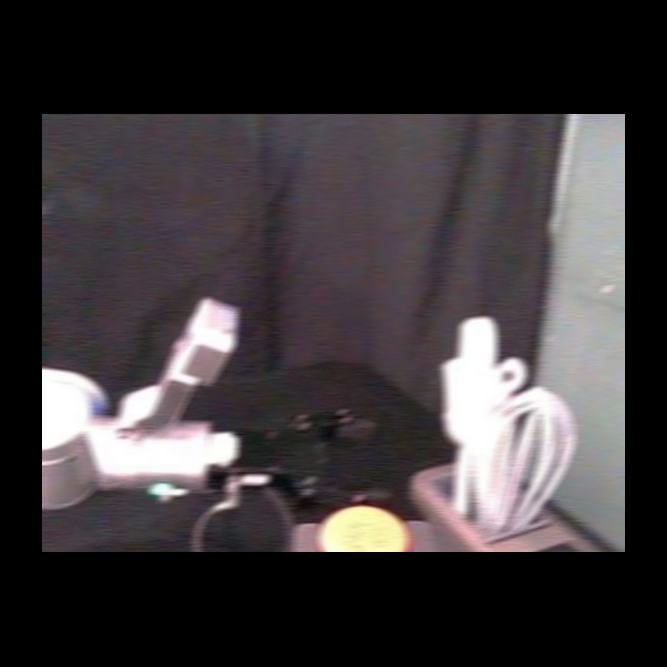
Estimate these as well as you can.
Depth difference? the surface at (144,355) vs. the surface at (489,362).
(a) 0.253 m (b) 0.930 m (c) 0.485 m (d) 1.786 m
c
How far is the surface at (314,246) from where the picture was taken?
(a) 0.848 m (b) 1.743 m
a
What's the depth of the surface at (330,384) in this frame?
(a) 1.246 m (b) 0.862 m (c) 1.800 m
b
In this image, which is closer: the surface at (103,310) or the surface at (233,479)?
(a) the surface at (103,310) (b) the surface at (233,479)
b
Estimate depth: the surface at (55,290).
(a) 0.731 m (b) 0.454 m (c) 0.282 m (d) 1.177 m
a
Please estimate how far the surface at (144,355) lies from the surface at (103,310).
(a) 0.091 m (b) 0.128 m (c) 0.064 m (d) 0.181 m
a
